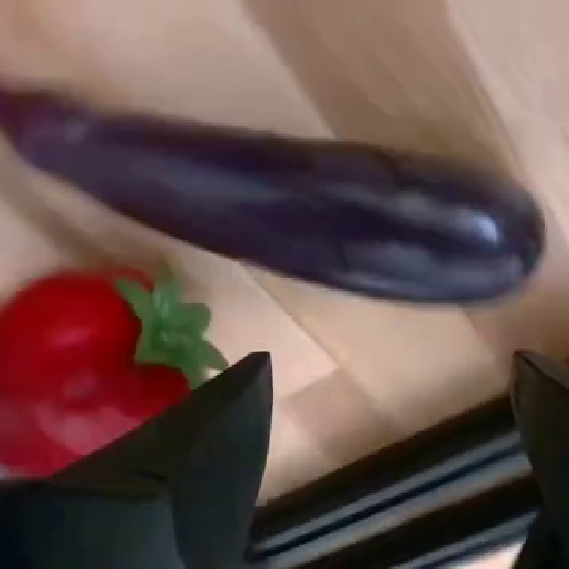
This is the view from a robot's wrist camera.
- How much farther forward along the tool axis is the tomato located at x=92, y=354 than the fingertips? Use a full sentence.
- The axial distance from the jaws to the tomato located at x=92, y=354 is 2.9 centimeters.
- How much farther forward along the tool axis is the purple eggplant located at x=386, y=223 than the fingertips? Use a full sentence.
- The axial distance from the jaws to the purple eggplant located at x=386, y=223 is 3.4 centimeters.
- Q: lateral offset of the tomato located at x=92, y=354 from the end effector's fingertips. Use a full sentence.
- Seen from the wrist camera, the tomato located at x=92, y=354 is offset from the fingertips by 8.2 centimeters to the left.
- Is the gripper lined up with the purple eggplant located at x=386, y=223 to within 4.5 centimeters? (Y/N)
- Y
